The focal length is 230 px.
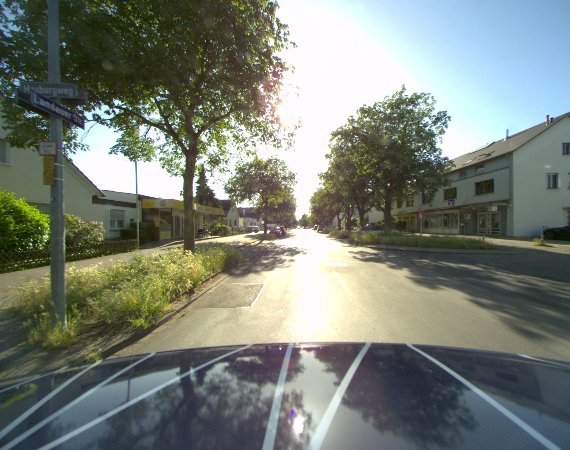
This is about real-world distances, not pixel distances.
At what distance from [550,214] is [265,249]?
24205 millimetres

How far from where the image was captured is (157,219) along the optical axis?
61.1 ft

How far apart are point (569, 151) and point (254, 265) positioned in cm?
2812

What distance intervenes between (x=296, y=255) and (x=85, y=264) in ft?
31.0

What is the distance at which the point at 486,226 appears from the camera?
2174 centimetres

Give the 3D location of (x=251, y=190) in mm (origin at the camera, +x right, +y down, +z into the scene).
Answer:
(-3552, -3714, 24815)

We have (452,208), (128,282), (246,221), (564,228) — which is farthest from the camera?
(246,221)

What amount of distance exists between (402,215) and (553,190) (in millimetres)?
19071

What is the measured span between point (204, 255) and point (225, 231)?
21.3 metres

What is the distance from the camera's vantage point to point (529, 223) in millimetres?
18871

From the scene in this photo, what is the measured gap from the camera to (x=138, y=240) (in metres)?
15.7

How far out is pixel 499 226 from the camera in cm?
2050

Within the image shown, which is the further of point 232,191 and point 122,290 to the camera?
point 232,191

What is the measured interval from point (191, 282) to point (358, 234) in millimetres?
17730

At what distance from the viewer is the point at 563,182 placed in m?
18.8

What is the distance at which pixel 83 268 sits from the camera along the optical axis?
8.97 m

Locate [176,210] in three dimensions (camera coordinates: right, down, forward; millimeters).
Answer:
(-9506, -1231, 20360)

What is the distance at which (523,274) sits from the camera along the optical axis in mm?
7047

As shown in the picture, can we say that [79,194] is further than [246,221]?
No

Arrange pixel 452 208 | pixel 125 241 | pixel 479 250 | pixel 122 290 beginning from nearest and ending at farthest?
pixel 122 290 → pixel 479 250 → pixel 125 241 → pixel 452 208

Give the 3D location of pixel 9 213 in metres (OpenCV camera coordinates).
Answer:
(-9.51, -0.39, 8.21)

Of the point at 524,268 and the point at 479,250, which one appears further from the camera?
the point at 479,250

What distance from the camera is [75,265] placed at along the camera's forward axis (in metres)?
9.69
